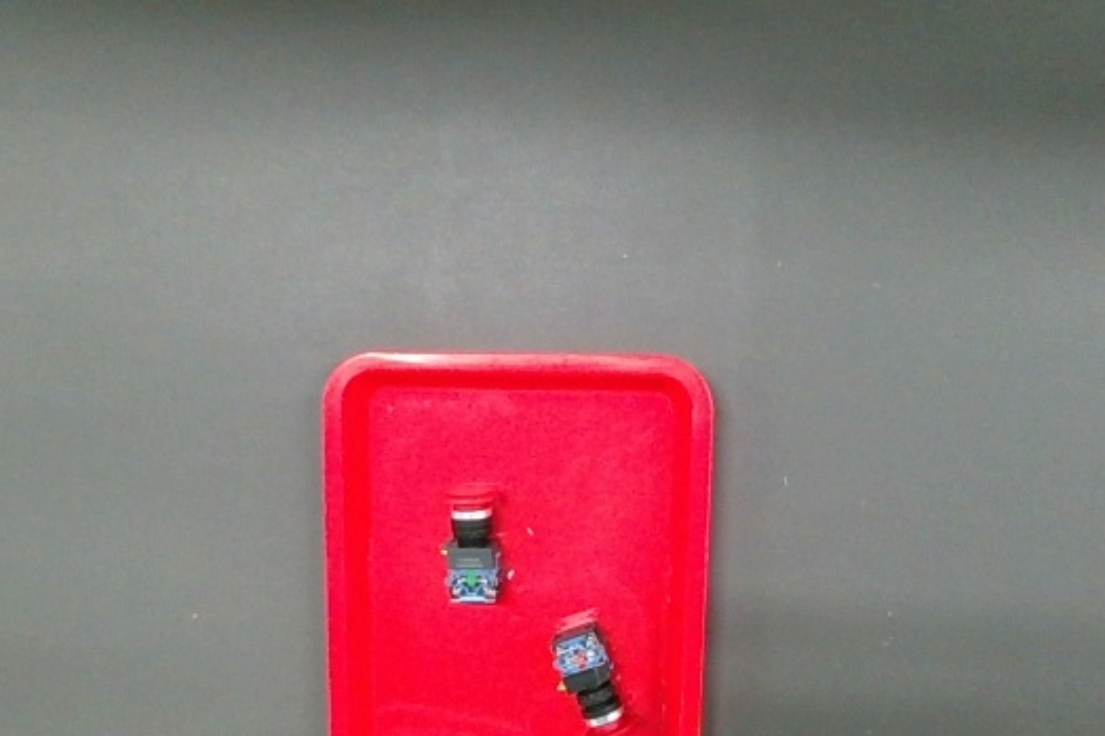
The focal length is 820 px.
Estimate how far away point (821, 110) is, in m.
0.530
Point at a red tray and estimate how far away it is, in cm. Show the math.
Location: (452, 724)
Edges: (330, 592), (705, 592)
Size in pixels = 705 − 330 = 375 px
Actual size ≈ 26.8 cm
Depth = focal length × actual size ÷ size in pixels = 820 × 26.8 ÷ 375 = 58.6 cm
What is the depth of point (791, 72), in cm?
52.9
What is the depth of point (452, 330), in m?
0.574
